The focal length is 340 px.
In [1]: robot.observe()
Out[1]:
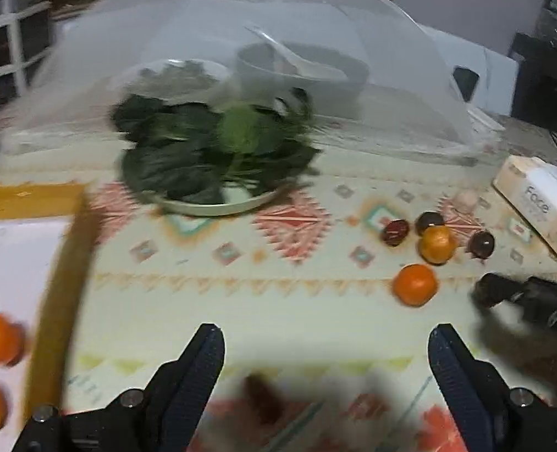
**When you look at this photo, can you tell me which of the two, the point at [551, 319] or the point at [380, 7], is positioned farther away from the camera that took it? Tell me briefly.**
The farther one is the point at [380, 7].

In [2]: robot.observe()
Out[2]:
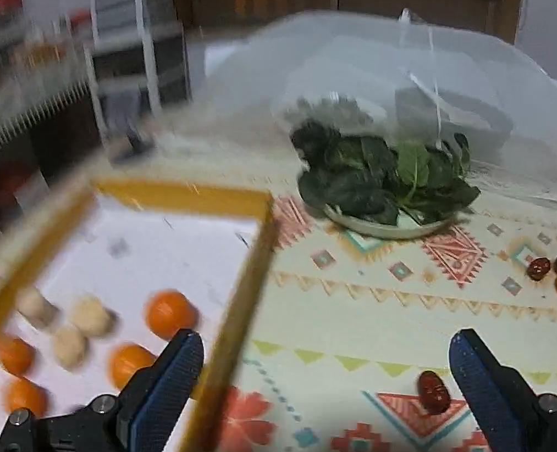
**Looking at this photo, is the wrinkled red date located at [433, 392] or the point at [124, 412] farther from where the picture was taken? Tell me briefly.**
The wrinkled red date located at [433, 392] is the more distant one.

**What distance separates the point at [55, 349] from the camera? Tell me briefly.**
Looks like 8.2 inches.

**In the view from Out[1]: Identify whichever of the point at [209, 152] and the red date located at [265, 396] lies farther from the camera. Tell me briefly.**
The point at [209, 152], I'd say.

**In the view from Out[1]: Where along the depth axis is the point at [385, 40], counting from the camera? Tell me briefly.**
The depth is 15.5 inches.

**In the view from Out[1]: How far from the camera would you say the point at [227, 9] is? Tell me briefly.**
The point at [227, 9] sits about 16.5 inches away.

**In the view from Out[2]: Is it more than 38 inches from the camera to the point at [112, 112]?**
No.

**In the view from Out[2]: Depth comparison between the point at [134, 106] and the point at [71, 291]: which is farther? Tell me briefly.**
The point at [134, 106] is deeper.

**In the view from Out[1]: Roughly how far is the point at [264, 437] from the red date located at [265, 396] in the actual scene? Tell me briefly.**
They're about 1.1 inches apart.

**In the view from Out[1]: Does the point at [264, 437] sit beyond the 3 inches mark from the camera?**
Yes.

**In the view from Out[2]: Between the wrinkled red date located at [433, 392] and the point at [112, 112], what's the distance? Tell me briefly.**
My estimate is 21.0 inches.

